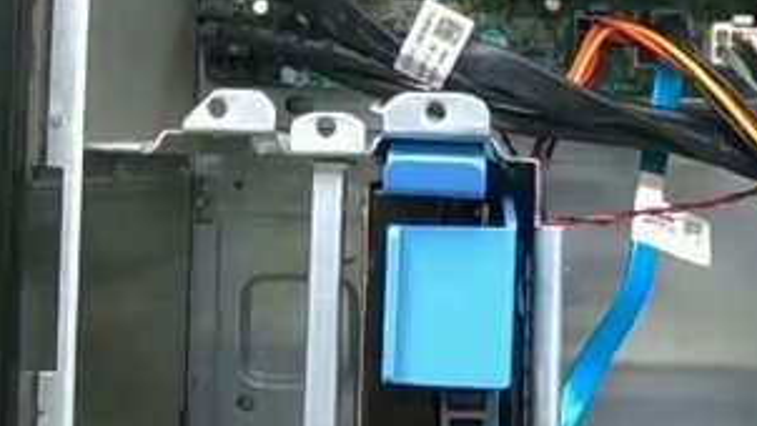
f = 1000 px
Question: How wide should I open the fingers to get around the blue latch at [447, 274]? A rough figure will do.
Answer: 2 cm.

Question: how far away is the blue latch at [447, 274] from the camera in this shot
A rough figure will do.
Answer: 16 cm.

